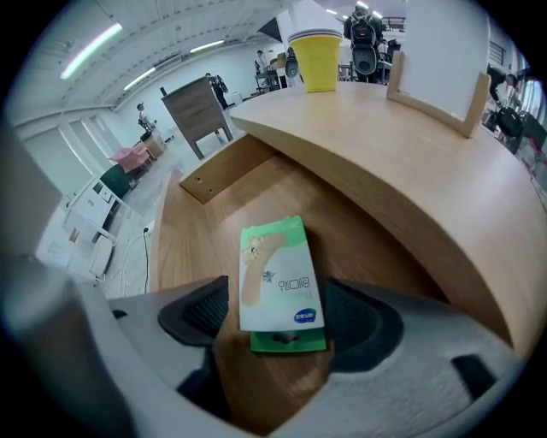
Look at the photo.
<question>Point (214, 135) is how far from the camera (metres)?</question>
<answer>I'd say 1.743 metres.</answer>
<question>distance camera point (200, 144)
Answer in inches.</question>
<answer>66.5 inches or so.</answer>
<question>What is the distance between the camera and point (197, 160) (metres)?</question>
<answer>Depth: 1.306 metres.</answer>
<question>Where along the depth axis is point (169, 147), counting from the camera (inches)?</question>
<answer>It's about 107.4 inches away.</answer>
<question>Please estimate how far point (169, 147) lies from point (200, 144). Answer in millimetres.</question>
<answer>Roughly 2193 millimetres in a straight line.</answer>
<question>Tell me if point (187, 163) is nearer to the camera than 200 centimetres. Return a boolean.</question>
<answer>true</answer>
